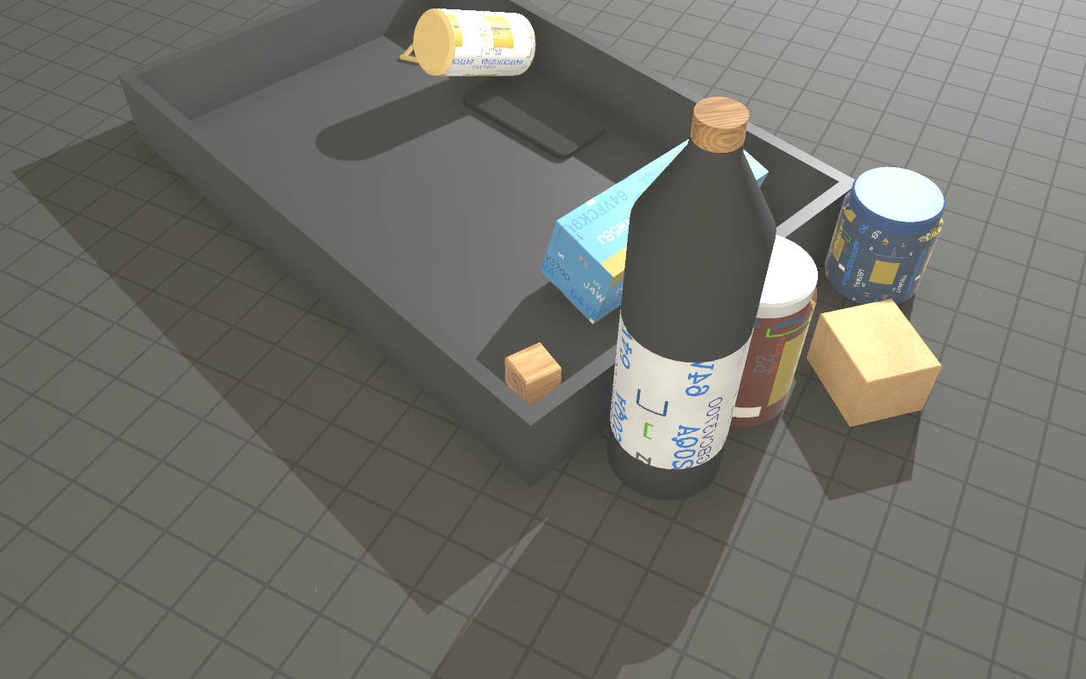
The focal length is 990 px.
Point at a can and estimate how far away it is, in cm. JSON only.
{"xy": [473, 42], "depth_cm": 100.6}
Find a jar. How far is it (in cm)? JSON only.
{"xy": [885, 235], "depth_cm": 81.8}
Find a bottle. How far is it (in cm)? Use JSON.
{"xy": [688, 309], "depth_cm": 58.9}
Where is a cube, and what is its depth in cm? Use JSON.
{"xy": [532, 373], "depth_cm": 77.3}
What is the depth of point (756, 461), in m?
0.76
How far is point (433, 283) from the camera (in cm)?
88.7
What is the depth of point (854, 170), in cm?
101.1
